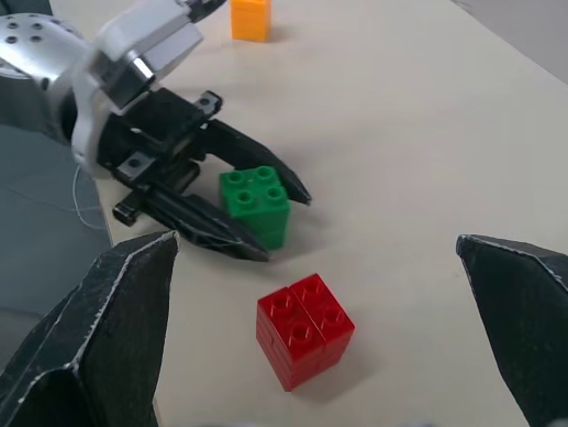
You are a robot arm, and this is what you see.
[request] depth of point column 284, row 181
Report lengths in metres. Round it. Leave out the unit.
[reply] 0.25
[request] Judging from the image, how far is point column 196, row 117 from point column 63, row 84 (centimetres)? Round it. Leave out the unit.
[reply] 7
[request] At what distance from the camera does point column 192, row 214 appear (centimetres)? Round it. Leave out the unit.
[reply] 22
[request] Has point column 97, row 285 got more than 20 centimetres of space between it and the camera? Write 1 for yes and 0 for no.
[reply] 0
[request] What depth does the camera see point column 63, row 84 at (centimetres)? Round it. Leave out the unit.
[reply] 23
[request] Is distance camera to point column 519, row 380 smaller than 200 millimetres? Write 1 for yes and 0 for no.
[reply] 1
